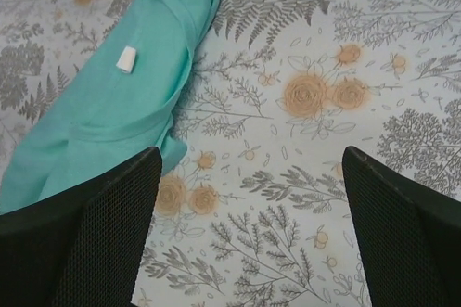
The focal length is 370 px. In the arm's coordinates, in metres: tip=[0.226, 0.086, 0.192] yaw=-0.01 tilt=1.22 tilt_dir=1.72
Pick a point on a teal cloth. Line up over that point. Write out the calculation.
Teal cloth: at (110, 114)
Where the gripper would land: (337, 190)
Error right in the image ≈ -0.219 m
Error up in the image ≈ 0.079 m
Image right, in the arm's axes = (cos(yaw), sin(yaw)) = (cos(-0.01), sin(-0.01)) = (1.000, -0.010)
Image up, in the arm's axes = (-sin(yaw), cos(yaw)) = (0.010, 1.000)
Move = error right × image right + error up × image up = -0.219 × (1.000, -0.010) + 0.079 × (0.010, 1.000) = (-0.218, 0.081) m
Target = tip + move = (0.226, 0.086) + (-0.218, 0.081) = (0.008, 0.167) m
Distance to move = √((-0.218)² + 0.081²) = 0.233 m
Lined up already (within 0.02 m)? 0.233 ≥ 0.02, so no
